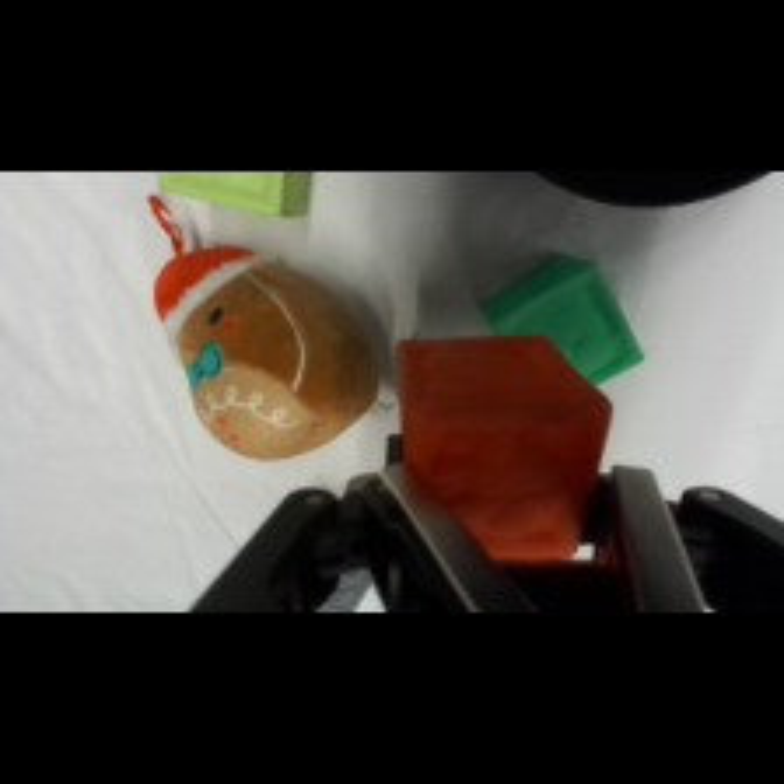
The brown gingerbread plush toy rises 0.090 m from the work surface.
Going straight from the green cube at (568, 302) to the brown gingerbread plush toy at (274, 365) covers 0.137 m.
